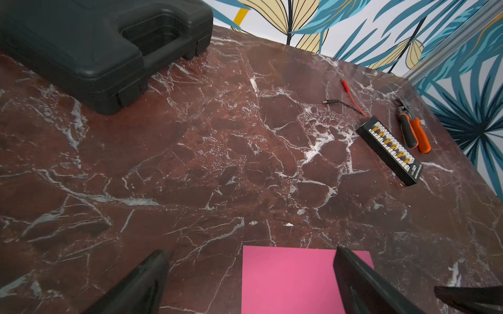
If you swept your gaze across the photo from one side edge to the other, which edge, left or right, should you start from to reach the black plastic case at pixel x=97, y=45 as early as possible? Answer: Left
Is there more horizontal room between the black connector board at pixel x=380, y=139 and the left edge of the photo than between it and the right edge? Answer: Yes
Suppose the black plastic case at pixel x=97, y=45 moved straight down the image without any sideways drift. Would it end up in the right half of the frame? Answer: No
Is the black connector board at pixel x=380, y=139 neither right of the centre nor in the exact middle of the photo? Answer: No
